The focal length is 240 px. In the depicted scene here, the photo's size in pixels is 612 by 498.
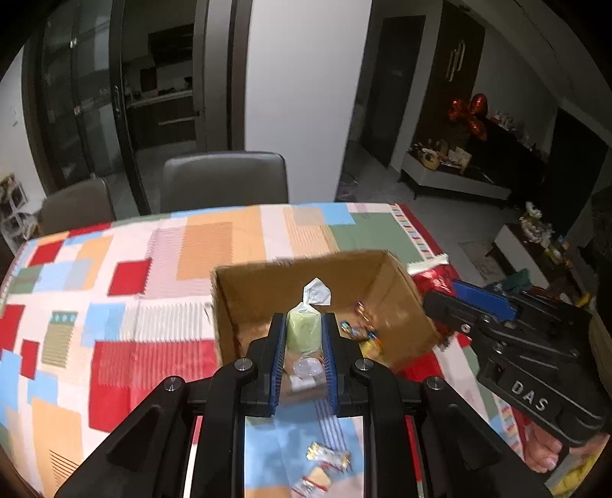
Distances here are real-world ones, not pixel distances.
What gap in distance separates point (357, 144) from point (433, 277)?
11.749 feet

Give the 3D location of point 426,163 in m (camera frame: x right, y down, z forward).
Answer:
(1.193, -0.939, 1.913)

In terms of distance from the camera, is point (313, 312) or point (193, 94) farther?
point (193, 94)

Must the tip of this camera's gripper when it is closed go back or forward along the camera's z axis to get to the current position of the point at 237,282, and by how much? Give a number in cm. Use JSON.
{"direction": "forward", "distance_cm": 14.6}

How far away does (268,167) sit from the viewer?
613mm

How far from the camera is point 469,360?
1.156 feet

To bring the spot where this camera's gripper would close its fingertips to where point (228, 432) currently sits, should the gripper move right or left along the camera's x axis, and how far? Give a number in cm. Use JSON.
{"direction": "left", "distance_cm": 2.0}

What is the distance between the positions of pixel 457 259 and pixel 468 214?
102.5cm

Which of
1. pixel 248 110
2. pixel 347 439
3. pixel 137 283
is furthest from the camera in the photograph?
pixel 248 110

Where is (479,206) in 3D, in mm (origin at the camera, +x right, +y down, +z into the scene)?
(2392, -738, 2486)

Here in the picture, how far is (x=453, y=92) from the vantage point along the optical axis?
1.59 m

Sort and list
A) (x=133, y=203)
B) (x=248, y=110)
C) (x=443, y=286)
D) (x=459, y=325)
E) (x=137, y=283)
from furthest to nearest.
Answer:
(x=133, y=203) → (x=248, y=110) → (x=137, y=283) → (x=443, y=286) → (x=459, y=325)

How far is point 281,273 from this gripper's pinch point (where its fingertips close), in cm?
16.0

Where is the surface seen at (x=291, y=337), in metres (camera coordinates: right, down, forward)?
(-0.006, 0.040, 0.120)

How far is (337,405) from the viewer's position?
0.221 feet

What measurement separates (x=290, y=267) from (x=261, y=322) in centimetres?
13.2

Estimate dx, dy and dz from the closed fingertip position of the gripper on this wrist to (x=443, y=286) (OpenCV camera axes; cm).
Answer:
(9.4, -1.8, 0.6)

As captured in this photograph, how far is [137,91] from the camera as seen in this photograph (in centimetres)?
210.9

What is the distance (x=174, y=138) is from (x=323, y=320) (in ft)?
11.31

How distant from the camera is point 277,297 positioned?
32.3 centimetres

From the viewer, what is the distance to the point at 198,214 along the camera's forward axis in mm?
556

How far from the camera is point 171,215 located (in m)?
0.55

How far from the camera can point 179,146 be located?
8.490 ft

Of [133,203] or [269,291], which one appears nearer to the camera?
[269,291]

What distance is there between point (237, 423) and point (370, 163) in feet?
10.12

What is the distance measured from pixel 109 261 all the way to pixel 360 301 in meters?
0.57

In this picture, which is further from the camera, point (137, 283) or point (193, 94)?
point (193, 94)
